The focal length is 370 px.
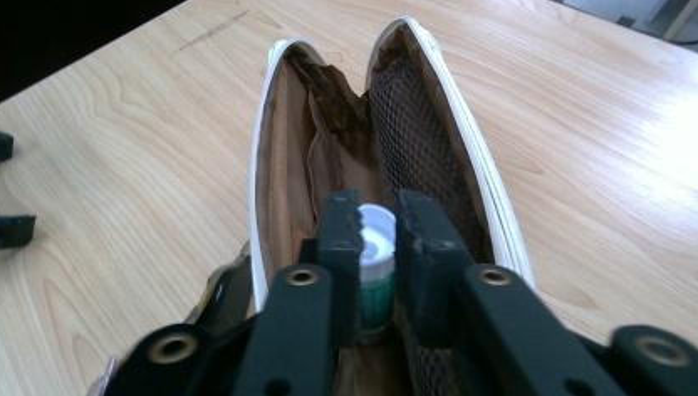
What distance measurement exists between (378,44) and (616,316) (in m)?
0.200

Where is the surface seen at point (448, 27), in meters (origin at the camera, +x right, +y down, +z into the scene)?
(0.093, -0.160, 0.341)

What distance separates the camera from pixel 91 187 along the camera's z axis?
10.91 inches

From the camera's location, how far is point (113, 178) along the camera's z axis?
10.98 inches

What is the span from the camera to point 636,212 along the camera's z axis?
231mm

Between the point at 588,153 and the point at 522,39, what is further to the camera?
the point at 522,39

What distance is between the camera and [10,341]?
0.724ft

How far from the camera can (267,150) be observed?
14.7cm

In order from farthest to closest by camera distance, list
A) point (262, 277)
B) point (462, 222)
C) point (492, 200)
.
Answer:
1. point (462, 222)
2. point (492, 200)
3. point (262, 277)

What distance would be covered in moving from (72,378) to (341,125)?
0.226 m

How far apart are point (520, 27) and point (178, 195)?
0.329m

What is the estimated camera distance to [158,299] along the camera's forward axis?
0.226m

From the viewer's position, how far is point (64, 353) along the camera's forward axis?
0.701 feet

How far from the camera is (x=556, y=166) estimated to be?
25.3cm

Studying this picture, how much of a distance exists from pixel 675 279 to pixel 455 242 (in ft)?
0.691

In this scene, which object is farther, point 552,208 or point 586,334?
point 552,208

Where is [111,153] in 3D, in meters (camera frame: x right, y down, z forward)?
(-0.193, -0.036, 0.293)

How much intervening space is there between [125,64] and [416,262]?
387mm

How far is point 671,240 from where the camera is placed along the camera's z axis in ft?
0.719

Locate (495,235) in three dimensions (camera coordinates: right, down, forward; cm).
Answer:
(3.7, 1.0, 9.2)

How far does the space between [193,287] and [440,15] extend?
0.323m

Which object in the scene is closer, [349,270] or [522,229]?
[349,270]

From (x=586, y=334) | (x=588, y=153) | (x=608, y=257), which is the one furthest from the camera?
(x=588, y=153)
